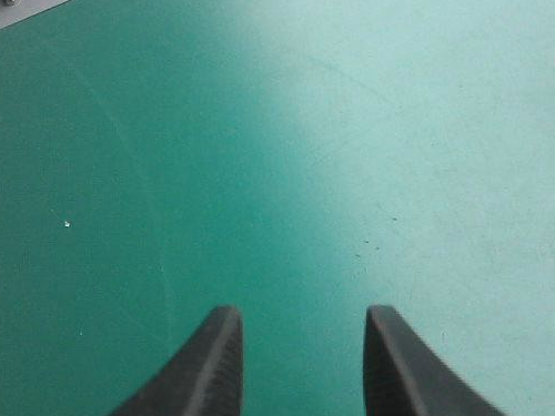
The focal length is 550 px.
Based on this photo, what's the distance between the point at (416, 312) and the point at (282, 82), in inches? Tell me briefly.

Looks like 10.1 in.

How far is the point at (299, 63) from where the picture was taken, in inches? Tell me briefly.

21.2 in from the camera.

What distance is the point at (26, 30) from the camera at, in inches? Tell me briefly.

26.3 in from the camera.

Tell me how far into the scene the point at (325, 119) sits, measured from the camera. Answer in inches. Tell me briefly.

19.7 in, roughly.

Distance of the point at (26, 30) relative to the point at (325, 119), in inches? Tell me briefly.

Just about 15.8 in.

